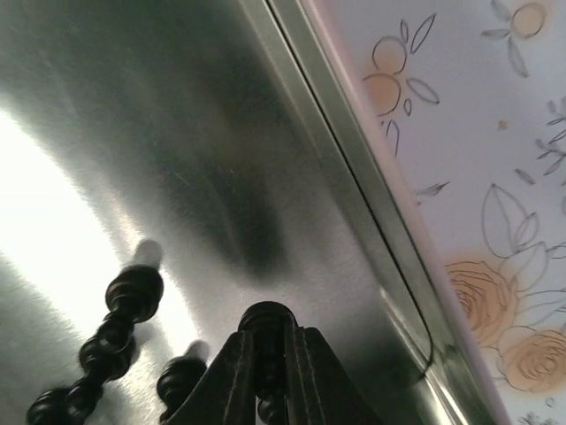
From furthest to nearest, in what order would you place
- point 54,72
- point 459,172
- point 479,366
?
1. point 479,366
2. point 459,172
3. point 54,72

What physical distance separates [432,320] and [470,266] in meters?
0.021

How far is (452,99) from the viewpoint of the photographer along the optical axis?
0.106 m

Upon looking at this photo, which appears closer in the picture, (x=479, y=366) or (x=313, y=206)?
(x=313, y=206)

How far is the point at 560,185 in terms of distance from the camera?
0.384ft

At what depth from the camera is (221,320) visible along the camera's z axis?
118 mm

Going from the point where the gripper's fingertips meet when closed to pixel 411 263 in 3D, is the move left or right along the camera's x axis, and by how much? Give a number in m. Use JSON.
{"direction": "right", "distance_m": 0.041}

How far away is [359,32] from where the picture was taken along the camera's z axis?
99mm

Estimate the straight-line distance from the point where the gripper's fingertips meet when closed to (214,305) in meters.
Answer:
0.029

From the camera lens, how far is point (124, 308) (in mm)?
101

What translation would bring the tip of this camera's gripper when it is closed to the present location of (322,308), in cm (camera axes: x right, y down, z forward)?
(1.4, -0.5, 2.4)

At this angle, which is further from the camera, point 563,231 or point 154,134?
point 563,231

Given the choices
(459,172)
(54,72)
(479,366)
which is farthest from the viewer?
(479,366)

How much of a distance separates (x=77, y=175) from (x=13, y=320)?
2.07 inches

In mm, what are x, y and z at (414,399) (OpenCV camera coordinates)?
(46, 65, 133)

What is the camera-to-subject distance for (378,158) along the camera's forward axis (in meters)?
0.108

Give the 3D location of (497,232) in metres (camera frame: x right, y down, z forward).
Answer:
(0.067, 0.006, 0.121)

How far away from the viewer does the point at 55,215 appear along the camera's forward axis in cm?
10.3

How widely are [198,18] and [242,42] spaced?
0.039 ft

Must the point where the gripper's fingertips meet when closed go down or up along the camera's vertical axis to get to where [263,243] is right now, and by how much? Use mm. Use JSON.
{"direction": "up", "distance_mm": 26}

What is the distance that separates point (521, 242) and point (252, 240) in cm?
8.5

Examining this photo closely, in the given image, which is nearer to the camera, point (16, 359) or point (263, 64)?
point (263, 64)

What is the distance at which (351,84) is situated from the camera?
10.3 centimetres

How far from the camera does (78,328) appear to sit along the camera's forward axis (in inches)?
4.54

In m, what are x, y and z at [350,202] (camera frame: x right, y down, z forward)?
(0.019, -0.003, 0.109)

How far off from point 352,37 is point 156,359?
0.369 feet

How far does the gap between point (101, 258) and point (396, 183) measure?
3.50 inches
